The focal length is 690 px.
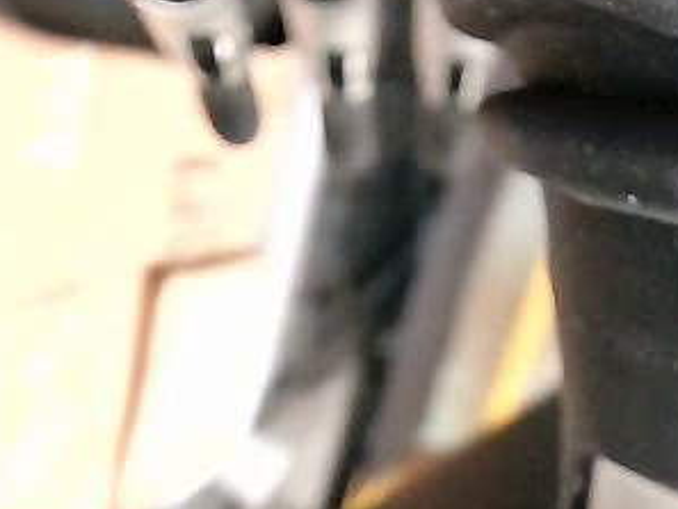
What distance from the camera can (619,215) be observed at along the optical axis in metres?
0.068

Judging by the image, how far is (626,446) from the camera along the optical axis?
0.254 feet

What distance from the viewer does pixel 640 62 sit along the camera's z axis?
6.1 centimetres

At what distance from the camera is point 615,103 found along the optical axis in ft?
0.212

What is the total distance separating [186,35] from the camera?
158 millimetres

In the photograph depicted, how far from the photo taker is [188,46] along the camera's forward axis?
16.3cm
